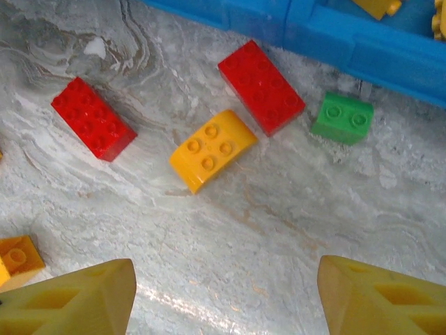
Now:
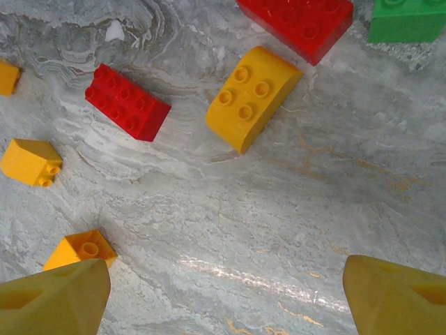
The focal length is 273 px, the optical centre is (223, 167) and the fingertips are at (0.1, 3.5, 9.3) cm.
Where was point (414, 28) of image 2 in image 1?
[341, 134]
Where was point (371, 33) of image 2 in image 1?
[313, 127]
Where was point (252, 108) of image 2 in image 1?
[214, 162]
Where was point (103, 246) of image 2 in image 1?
[31, 255]
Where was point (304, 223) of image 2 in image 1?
[235, 264]
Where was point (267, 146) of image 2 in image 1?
[218, 193]
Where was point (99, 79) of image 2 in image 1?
[72, 91]
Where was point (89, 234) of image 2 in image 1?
[18, 239]
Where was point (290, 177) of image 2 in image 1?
[231, 223]
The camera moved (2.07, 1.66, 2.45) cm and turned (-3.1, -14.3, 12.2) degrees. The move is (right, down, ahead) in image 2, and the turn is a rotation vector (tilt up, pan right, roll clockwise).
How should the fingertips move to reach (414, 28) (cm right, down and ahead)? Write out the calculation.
Match in image 1: (341, 134)
Lens distortion: small
Without the rotation = (341, 134) rotated by (3.1, 14.3, -12.2) degrees = (421, 76)
Shift in y = 76 − 28 = 48 px
Pixels from centre = 76 − 167 = -91 px
Depth = (focal length × move down − pixels from centre × move ahead) ÷ shift = (273 × 1.66 − (-91) × 2.45) ÷ 48 = (453.18 − (-222.95)) ÷ 48 = 676.13 ÷ 48 = 14.1 cm
Right of the camera ≈ 10.0 cm
Down from the camera ≈ -7.3 cm
From the fingertips = (right, down, depth) − fingertips = (10.0, -7.3, 14.1) − (0.1, 3.5, 9.3) = (9.9, -10.8, 4.8) cm
Between the fingers? no
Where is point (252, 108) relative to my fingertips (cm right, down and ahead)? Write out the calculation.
Match in image 1: (214, 162)
Lens distortion: small
Without the rotation = (214, 162) rotated by (3.1, 14.3, -12.2) degrees = (280, 142)
Shift in y = 142 − 108 = 34 px
Pixels from centre = 142 − 167 = -25 px
Depth = (focal length × move down − pixels from centre × move ahead) ÷ shift = (273 × 1.66 − (-25) × 2.45) ÷ 34 = (453.18 − (-61.25)) ÷ 34 = 514.43 ÷ 34 = 15.1 cm
Right of the camera = (x − centre x) × depth ÷ focal length = (252 − 223) × 15.1 ÷ 273 = 1.6 cm
Down from the camera = (y − centre y) × depth ÷ focal length = (108 − 167) × 15.1 ÷ 273 = -3.3 cm
From the fingertips = (right, down, depth) − fingertips = (1.6, -3.3, 15.1) − (0.1, 3.5, 9.3) = (1.5, -6.8, 5.8) cm
Between the fingers? no
